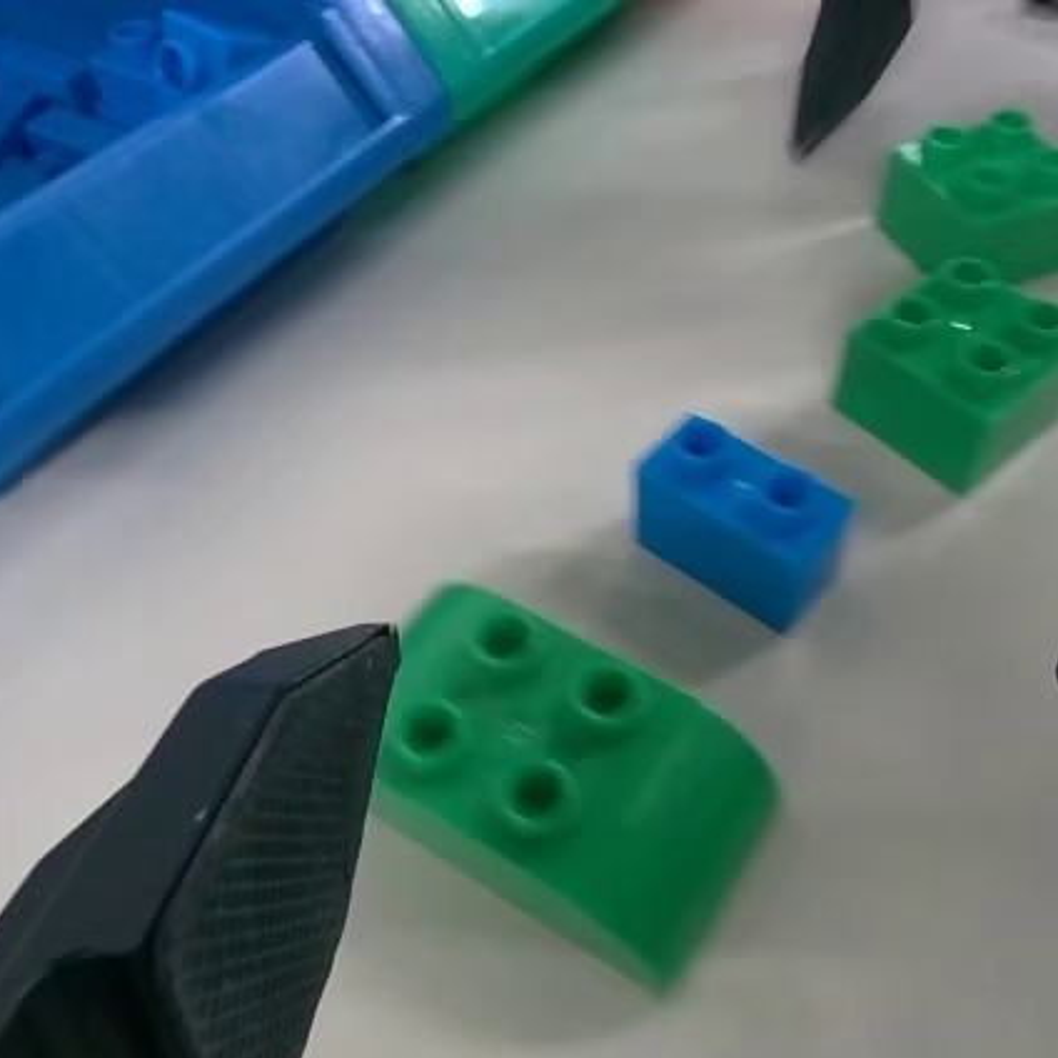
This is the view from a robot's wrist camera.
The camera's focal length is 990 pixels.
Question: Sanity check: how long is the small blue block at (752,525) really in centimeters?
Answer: around 3.5 cm

